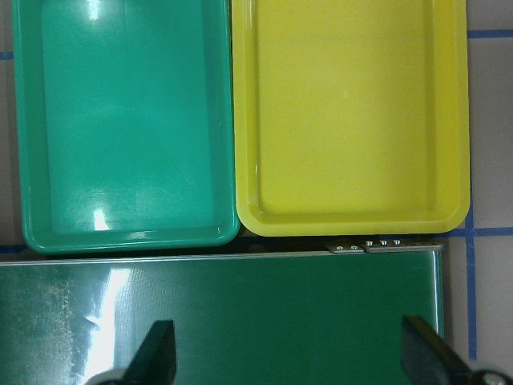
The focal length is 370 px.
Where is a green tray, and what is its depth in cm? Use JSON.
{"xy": [123, 83], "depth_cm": 45.1}
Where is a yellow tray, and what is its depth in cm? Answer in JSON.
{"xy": [351, 100], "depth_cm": 44.7}
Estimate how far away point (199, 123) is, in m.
0.450
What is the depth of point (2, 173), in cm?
45.8
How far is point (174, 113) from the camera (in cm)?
45.1
